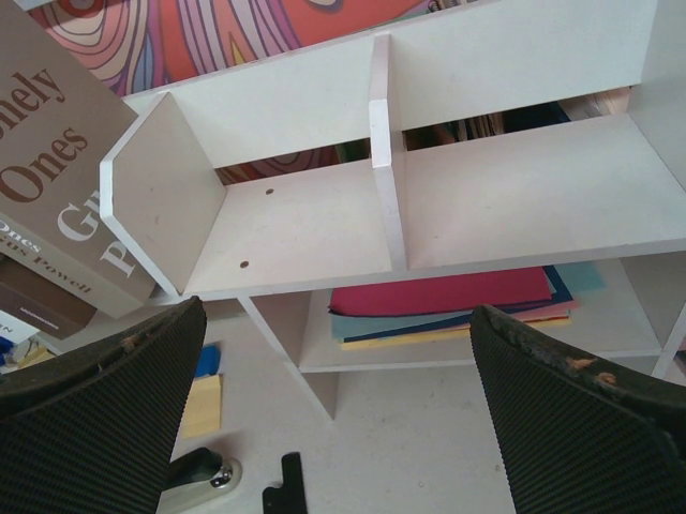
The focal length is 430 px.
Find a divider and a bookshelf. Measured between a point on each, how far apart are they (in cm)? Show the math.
Divider: pixel (387, 138), depth ~ 23.5 cm
Bookshelf: pixel (590, 190), depth ~ 30.0 cm
Offset across the image ~ 15.3 cm
Depth offset = 30.0 - 23.5 = 6.5 cm
Straight-line distance = sqrt(offset across the image**2 + depth offset**2) = sqrt(15.3**2 + 6.5**2) = 16.6 cm
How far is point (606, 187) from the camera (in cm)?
29.7
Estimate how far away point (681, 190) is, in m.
0.279
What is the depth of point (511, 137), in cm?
36.5
